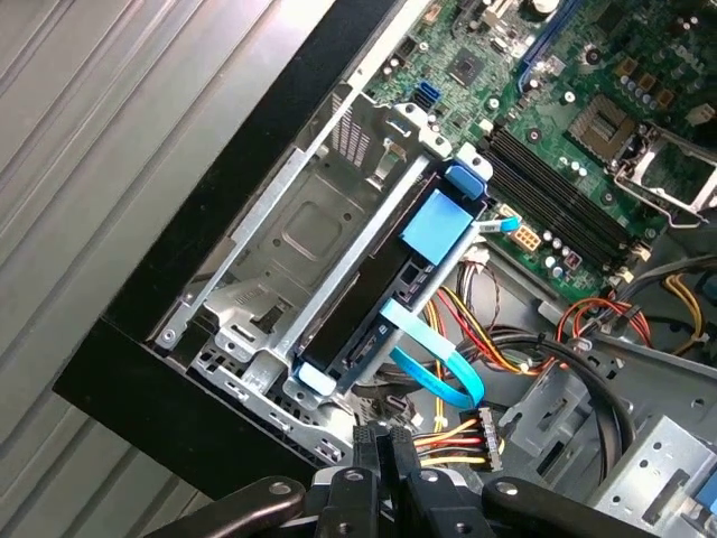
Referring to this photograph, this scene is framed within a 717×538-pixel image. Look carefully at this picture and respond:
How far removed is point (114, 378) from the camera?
0.168 m

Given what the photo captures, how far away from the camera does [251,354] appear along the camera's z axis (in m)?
0.186

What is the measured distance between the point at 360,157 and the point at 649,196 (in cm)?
22.6

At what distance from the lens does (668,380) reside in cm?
24.8

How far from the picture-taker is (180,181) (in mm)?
337

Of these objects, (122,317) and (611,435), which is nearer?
(122,317)

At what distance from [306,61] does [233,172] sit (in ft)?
0.165

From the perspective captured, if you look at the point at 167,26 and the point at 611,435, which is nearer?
the point at 611,435

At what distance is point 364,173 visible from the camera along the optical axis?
32.3cm

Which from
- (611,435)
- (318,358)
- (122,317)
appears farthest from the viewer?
(611,435)

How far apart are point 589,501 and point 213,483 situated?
6.53 inches

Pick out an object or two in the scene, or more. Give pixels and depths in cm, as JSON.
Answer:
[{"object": "disk", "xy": [364, 304], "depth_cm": 19.3}]

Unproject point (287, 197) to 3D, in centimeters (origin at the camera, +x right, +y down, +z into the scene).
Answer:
(-5.4, -5.9, 33.7)

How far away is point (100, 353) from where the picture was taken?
16.7cm

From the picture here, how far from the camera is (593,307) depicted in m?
0.340

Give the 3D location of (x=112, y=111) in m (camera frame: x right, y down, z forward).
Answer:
(-0.186, -0.123, 0.331)

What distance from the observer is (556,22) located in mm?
328

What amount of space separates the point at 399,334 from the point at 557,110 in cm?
24.0
